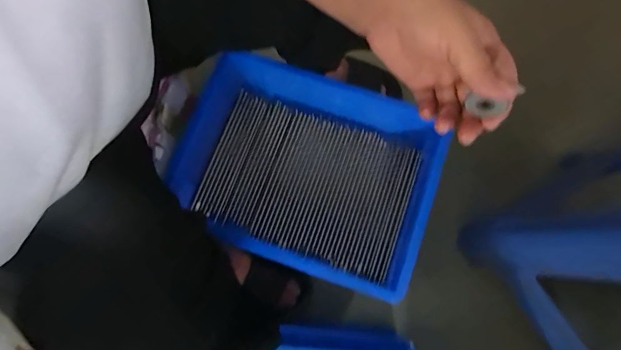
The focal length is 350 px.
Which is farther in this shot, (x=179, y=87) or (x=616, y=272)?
(x=179, y=87)

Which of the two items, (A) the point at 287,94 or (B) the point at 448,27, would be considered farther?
(A) the point at 287,94

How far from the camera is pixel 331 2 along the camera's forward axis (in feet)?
0.942

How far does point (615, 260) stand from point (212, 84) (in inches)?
26.22

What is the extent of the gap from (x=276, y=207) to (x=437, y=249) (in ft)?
1.117

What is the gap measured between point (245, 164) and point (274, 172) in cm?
5.7

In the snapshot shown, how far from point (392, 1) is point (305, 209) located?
43.6 cm

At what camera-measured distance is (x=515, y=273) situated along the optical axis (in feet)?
1.979

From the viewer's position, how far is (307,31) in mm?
614

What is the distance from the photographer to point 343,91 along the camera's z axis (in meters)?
0.609

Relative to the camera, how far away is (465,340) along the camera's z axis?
0.650m

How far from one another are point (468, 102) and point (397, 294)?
0.338 m

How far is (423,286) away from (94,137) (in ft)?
2.053

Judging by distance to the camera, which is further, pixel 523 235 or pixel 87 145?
pixel 523 235

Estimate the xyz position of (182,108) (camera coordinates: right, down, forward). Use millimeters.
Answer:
(-226, -117, 616)

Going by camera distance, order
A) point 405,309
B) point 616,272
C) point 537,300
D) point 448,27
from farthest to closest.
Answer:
point 405,309
point 537,300
point 616,272
point 448,27

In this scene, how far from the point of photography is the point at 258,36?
2.044 feet

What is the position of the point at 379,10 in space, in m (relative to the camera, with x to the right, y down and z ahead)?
(0.052, -0.124, 0.262)

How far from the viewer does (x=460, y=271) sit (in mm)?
697

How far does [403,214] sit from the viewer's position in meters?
0.603

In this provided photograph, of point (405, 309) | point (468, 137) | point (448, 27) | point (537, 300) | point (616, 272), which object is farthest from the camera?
point (405, 309)

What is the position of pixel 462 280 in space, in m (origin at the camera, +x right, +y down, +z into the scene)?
(0.299, 0.208, 0.687)

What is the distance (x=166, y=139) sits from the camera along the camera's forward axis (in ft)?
1.884
